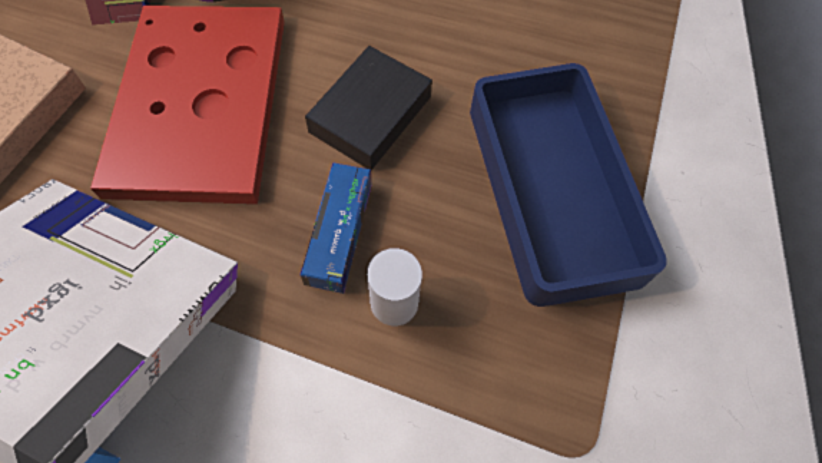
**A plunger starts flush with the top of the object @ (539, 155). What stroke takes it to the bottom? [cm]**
2.4 centimeters

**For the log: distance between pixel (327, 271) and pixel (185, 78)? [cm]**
17.5 centimeters

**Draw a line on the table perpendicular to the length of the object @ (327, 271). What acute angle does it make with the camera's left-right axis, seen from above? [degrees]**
7 degrees

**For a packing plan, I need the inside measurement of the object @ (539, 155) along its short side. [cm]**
6.5 centimeters

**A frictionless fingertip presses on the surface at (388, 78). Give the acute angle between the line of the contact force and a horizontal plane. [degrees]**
90 degrees

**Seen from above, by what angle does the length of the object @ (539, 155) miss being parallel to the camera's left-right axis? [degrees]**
79 degrees

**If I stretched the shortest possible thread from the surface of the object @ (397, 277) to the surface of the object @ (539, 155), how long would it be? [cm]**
6.1 centimeters

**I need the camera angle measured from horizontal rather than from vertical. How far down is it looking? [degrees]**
67 degrees

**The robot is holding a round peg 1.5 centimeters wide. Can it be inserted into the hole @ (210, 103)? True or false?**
true

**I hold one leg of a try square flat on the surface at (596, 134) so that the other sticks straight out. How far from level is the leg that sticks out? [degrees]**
1 degree

